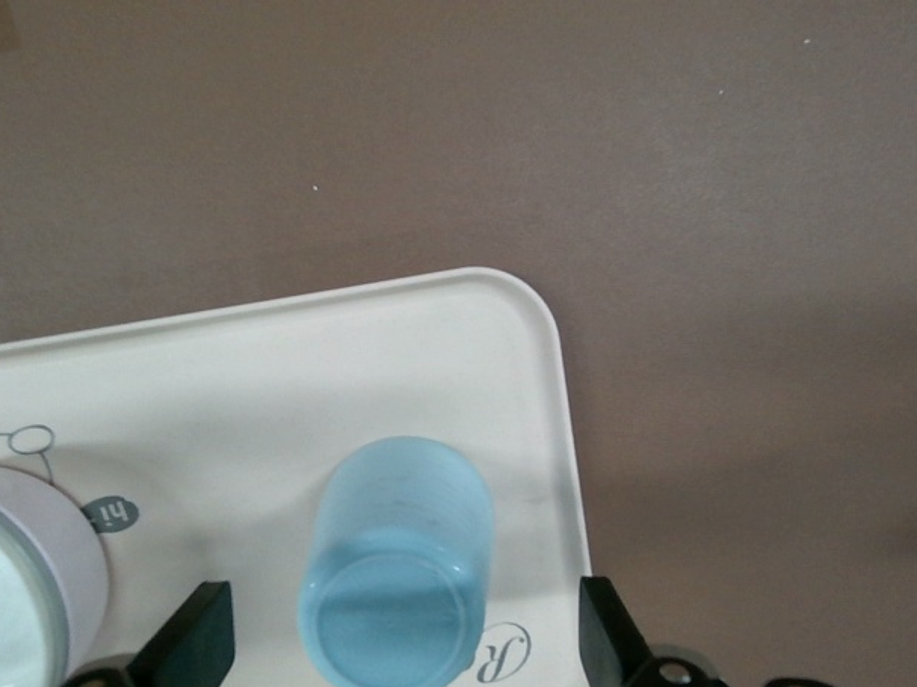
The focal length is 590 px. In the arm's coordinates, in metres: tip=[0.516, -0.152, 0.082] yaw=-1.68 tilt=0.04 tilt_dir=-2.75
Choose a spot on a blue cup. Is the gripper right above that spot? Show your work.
Blue cup: at (401, 571)
Spot straight below the gripper: (409, 588)
Error right in the picture ≈ -0.003 m
Error up in the picture ≈ 0.005 m
Picture right, in the arm's axes = (cos(yaw), sin(yaw)) = (cos(-1.68), sin(-1.68)) = (-0.109, -0.994)
Picture up, in the arm's axes = (-sin(yaw), cos(yaw)) = (0.994, -0.109)
Move = error right × picture right + error up × picture up = -0.003 × (-0.109, -0.994) + 0.005 × (0.994, -0.109) = (0.005, 0.002) m
Target = tip + move = (0.516, -0.152) + (0.005, 0.002) = (0.521, -0.150) m
Length of the move = √(0.005² + 0.002²) = 0.005 m
Lined up (within 0.02 m)? 0.005 < 0.02, so yes
